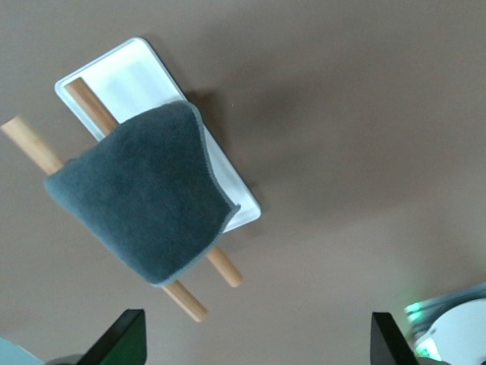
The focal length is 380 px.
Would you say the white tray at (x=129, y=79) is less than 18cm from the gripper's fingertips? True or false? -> False.
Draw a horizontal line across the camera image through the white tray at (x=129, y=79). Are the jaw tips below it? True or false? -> True.
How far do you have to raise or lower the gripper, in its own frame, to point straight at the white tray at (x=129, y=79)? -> Up 13.8cm.
